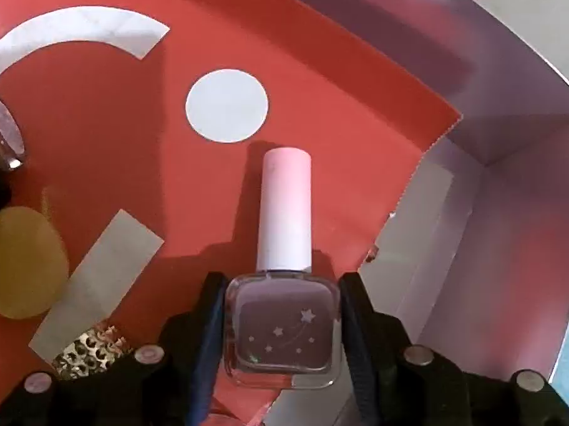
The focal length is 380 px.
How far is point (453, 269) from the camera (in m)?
0.143
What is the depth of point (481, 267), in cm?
12.7
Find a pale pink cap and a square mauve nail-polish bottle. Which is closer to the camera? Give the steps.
Pale pink cap: at (286, 210), depth: about 12.2 cm
Square mauve nail-polish bottle: at (281, 332), depth: about 10.2 cm
Depths: 10.2 < 12.2
Closer: square mauve nail-polish bottle
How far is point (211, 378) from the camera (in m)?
0.086
